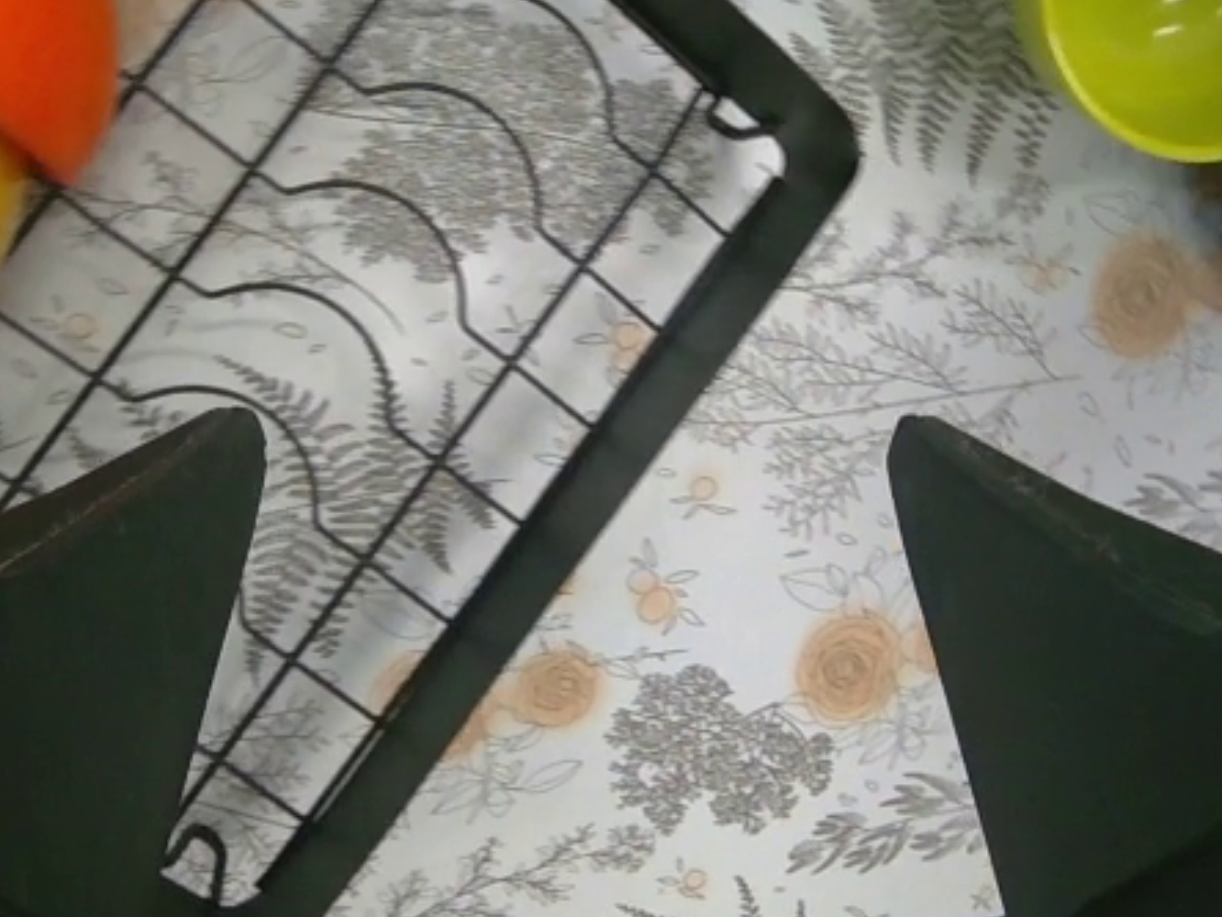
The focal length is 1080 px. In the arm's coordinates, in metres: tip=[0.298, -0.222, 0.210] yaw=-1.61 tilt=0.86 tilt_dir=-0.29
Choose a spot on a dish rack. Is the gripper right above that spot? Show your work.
Dish rack: at (455, 183)
Spot straight below the gripper: (408, 335)
Error right in the picture: about 0.014 m
Error up in the picture: about 0.047 m
Picture right, in the arm's axes = (cos(yaw), sin(yaw)) = (cos(-1.61), sin(-1.61)) = (-0.039, -0.999)
Picture up, in the arm's axes = (-sin(yaw), cos(yaw)) = (0.999, -0.039)
Move = error right * picture right + error up * picture up = 0.014 * (-0.039, -0.999) + 0.047 * (0.999, -0.039) = (0.046, -0.016) m
New position = tip + move = (0.298, -0.222) + (0.046, -0.016) = (0.344, -0.238) m
Length of the move = sqrt(0.046^2 + (-0.016)^2) = 0.049 m
Lined up (within 0.02 m)? 0.049 >= 0.02, so no
